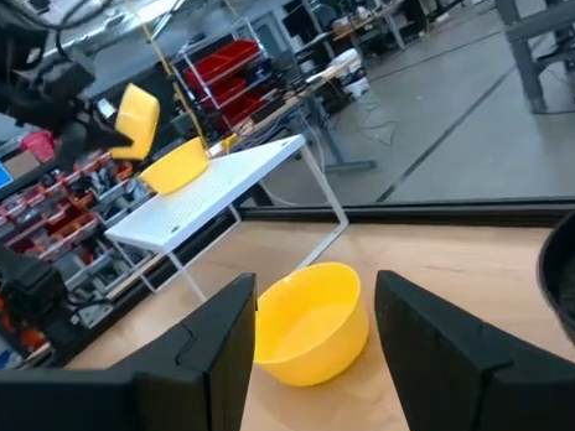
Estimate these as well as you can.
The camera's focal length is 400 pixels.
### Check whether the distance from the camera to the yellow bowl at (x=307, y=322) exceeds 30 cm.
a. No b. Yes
b. Yes

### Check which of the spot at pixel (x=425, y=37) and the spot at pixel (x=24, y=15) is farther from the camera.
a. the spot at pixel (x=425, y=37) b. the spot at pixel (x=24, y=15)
a. the spot at pixel (x=425, y=37)

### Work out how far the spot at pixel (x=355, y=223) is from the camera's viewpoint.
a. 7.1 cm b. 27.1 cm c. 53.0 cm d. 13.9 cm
c. 53.0 cm

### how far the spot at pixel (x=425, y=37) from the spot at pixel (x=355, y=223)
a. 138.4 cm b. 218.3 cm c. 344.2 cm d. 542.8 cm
d. 542.8 cm

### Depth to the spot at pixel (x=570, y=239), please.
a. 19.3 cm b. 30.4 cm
a. 19.3 cm

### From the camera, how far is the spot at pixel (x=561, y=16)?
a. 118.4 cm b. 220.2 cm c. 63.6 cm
b. 220.2 cm

